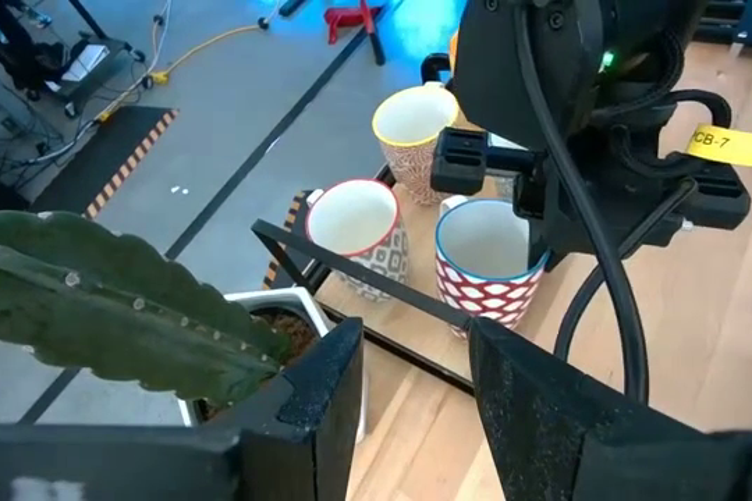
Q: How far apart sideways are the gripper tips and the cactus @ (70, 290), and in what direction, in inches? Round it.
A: Left: 5 inches.
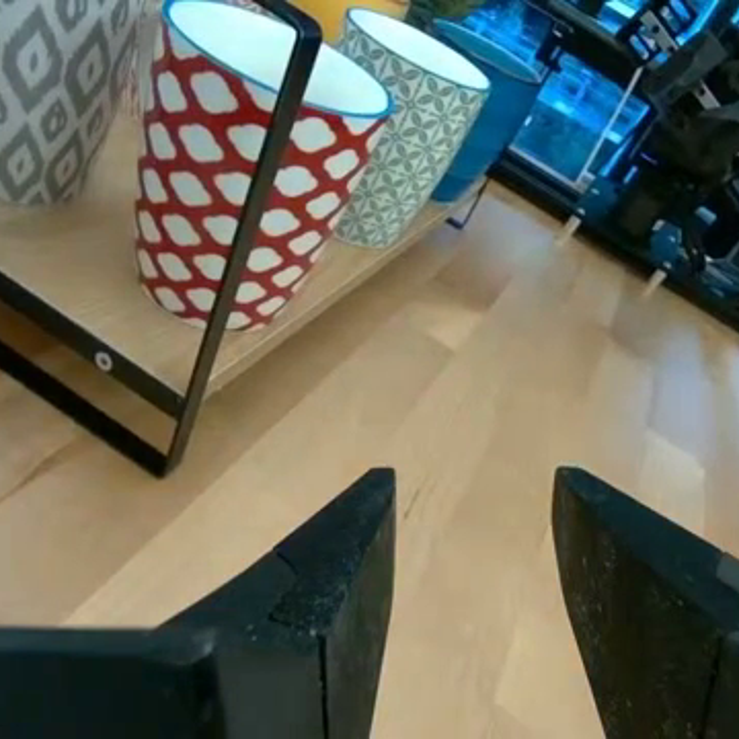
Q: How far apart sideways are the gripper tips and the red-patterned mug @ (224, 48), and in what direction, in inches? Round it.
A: Left: 3 inches.
